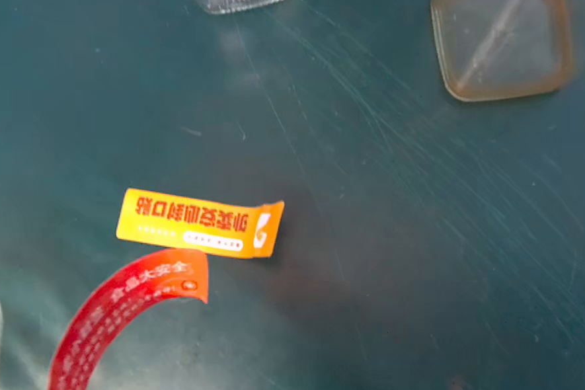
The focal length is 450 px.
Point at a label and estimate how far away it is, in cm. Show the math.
Position in the image: (170, 221)
Endpoints: (197, 249), (202, 200)
Span in the image = sqrt((202 - 197)**2 + (249 - 200)**2) = 49 px
Real span ~ 2.0 cm
Depth = focal length * real span / span in the image = 450 * 2.0 / 49 = 18.4 cm
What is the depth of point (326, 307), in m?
0.18
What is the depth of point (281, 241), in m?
0.19
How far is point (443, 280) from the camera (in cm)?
18.1
